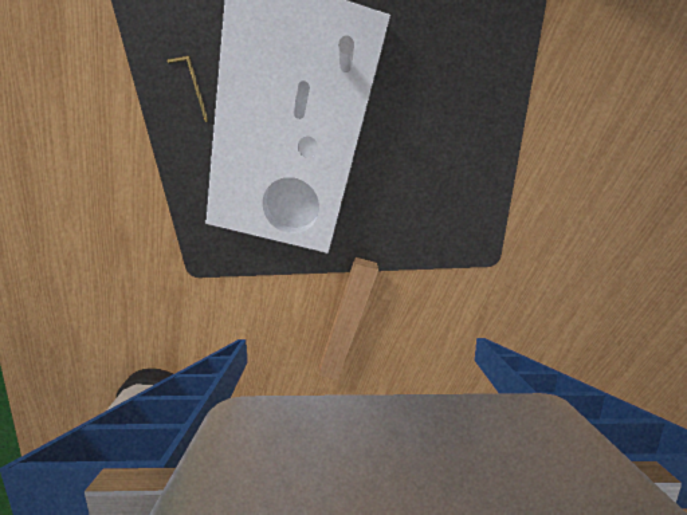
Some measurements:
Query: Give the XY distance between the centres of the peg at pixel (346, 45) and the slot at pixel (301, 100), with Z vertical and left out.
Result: 0.04 m
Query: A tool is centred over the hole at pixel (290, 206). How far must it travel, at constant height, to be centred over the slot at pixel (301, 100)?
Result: 0.09 m
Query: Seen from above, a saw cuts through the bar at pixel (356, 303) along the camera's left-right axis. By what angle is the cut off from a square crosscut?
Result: 16 degrees
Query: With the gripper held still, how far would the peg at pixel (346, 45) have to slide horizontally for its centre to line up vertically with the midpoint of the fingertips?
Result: 0.13 m
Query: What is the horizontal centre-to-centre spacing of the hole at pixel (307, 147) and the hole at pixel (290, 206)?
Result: 0.06 m
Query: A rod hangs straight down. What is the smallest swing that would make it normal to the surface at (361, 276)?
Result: 1 degree
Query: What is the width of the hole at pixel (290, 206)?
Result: 0.05 m
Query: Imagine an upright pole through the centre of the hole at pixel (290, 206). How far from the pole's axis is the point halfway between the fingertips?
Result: 0.06 m
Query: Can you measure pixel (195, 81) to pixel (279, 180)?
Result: 0.11 m
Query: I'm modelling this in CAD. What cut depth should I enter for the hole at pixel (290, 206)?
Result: 0.02 m
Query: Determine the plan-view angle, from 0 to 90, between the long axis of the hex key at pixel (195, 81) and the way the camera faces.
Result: 9 degrees
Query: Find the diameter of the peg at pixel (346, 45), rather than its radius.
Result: 0.01 m
